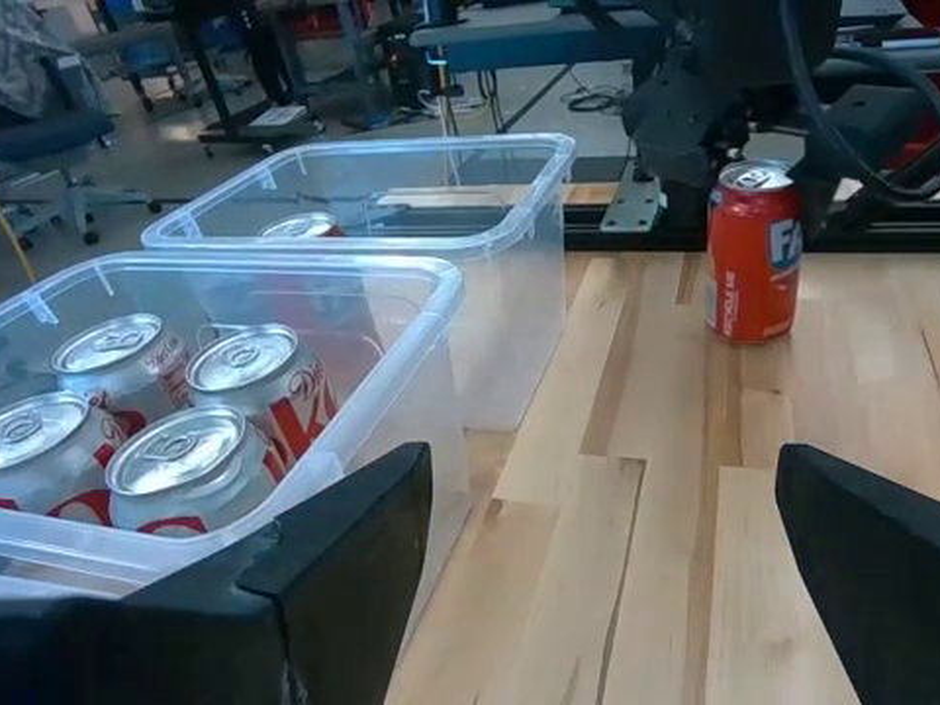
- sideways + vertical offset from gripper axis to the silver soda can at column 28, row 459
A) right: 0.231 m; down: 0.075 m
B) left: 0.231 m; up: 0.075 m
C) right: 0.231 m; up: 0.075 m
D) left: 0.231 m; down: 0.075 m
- D
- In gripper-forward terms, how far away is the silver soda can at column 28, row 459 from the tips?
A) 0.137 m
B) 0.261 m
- A
